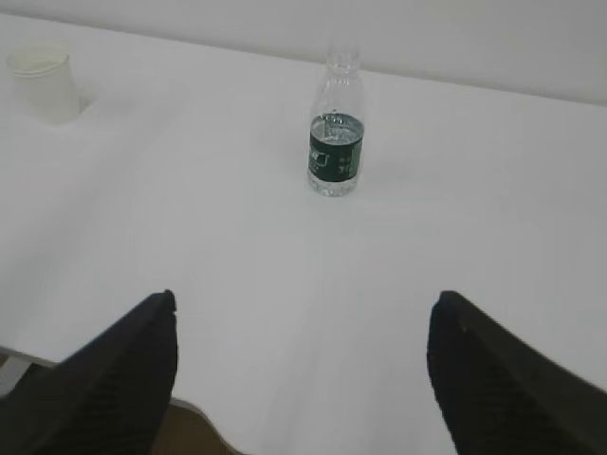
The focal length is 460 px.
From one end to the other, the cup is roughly 12 cm.
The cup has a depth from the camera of 59 cm.
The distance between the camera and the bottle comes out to 47 cm.
